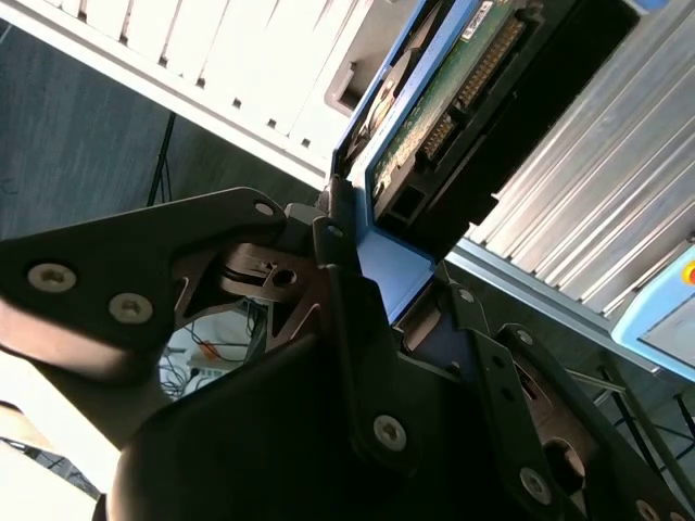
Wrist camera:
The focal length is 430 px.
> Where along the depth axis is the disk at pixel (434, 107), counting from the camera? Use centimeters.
Approx. 12.1 cm
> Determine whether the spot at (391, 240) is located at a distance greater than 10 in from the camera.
No
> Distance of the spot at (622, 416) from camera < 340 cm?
Yes
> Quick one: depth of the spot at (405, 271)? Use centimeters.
Approx. 12.9 cm
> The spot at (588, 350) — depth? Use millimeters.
Approx. 1593 mm
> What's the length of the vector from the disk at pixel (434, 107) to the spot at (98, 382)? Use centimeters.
Approx. 10.4 cm
